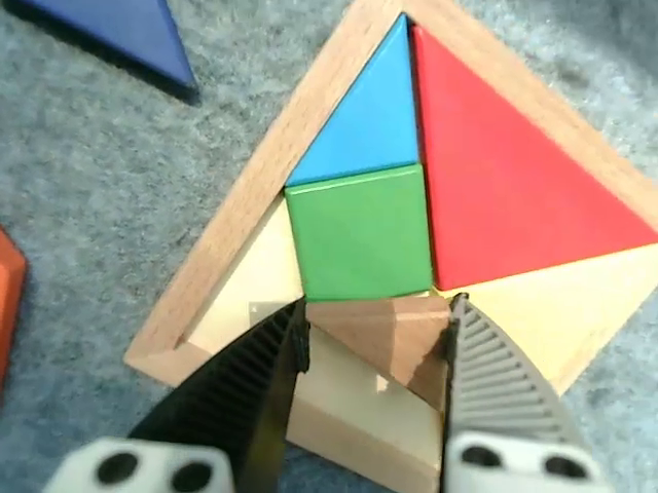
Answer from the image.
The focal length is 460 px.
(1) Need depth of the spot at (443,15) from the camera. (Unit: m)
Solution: Approx. 0.110 m
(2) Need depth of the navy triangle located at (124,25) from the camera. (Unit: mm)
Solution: Approx. 100 mm
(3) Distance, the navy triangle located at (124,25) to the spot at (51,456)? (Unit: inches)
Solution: Approx. 4.7 in
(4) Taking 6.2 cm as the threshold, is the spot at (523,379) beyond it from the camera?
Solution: Yes
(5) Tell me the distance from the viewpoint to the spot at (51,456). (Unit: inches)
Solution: Approx. 5.3 in
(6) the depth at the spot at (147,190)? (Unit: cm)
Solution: Approx. 11.9 cm
